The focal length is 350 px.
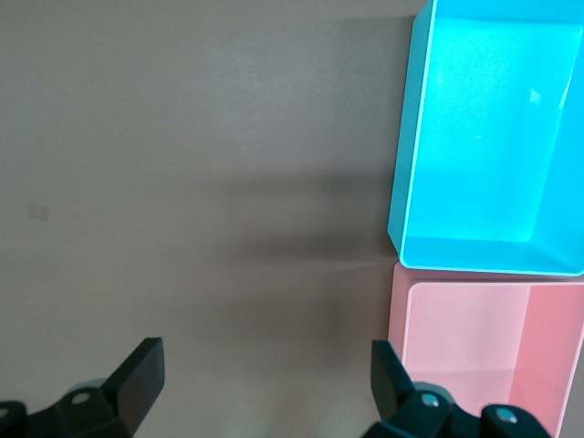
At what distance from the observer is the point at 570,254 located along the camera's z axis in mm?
462

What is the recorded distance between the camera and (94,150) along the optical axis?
0.50m

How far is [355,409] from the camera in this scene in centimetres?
61.3

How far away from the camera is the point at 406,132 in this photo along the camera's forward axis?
1.467ft

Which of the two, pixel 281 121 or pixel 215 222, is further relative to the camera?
pixel 215 222

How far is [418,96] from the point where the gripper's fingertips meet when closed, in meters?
0.35

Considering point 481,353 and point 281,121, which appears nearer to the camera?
point 281,121

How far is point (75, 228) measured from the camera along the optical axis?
52.9 centimetres

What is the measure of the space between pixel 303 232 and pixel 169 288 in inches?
9.05

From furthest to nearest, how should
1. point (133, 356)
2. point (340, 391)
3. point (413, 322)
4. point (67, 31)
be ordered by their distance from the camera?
1. point (340, 391)
2. point (413, 322)
3. point (67, 31)
4. point (133, 356)

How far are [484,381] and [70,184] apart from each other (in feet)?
2.41

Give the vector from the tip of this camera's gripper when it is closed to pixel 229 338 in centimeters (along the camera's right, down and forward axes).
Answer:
(-9.5, 13.3, 41.3)

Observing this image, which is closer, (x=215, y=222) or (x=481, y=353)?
(x=215, y=222)

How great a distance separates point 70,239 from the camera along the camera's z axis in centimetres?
53.3

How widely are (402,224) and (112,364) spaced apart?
52.3 centimetres

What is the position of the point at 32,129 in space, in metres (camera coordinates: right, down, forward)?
(-0.368, -0.128, 0.492)

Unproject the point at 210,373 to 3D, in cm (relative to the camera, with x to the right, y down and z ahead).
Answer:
(-14.2, 25.9, 59.4)

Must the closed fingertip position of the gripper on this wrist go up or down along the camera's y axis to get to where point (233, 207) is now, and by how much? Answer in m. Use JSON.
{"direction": "up", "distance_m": 0.079}

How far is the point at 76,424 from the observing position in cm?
9.5

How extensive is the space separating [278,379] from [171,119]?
44.8 centimetres

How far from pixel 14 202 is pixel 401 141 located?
56.8 cm

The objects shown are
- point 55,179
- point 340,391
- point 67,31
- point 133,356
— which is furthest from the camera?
point 340,391

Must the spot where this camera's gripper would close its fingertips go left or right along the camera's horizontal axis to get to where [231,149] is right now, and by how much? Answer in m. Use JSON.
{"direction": "left", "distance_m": 0.078}

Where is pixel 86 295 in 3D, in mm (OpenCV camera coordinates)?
(-331, 119, 557)

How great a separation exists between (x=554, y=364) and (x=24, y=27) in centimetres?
86.7

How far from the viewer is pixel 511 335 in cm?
57.4

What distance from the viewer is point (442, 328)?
57.0 centimetres
